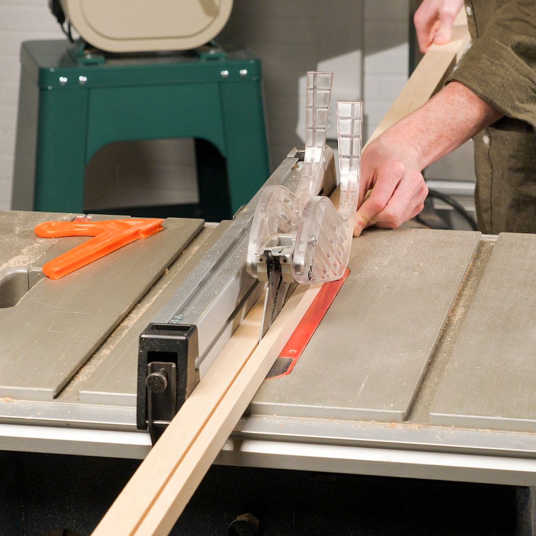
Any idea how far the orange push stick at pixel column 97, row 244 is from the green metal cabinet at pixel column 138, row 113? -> ~1.0 meters.
